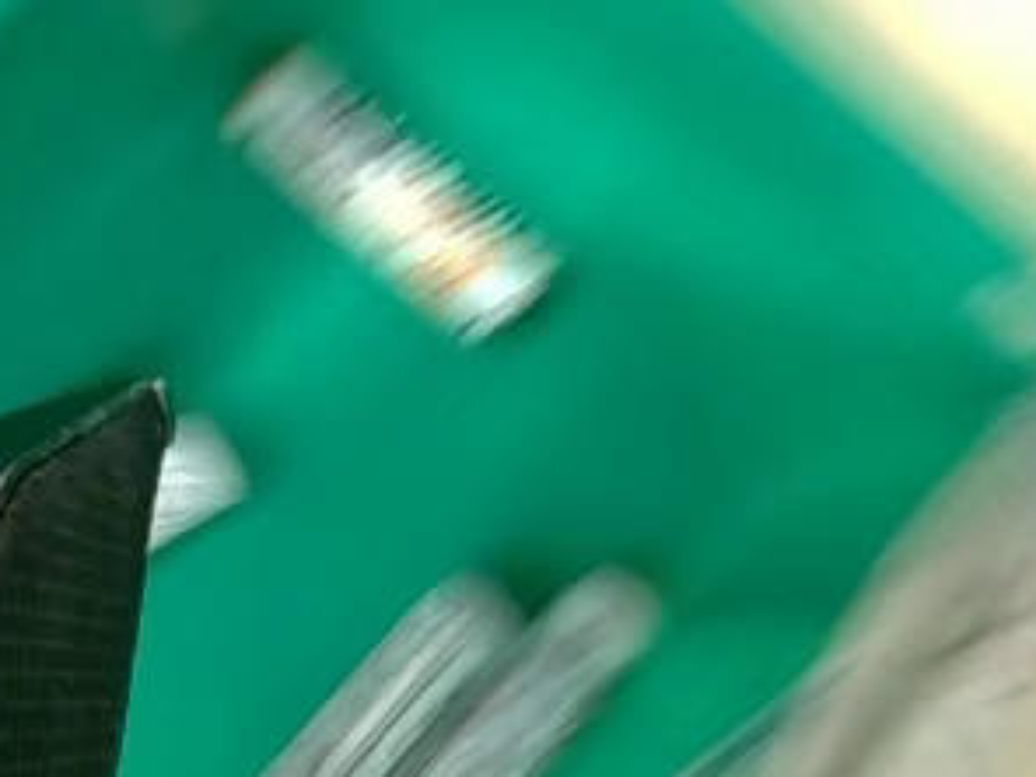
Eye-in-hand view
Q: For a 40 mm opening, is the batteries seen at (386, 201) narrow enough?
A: Yes.
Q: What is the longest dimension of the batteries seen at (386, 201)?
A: 53 mm.
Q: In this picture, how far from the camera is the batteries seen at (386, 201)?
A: 206 mm.
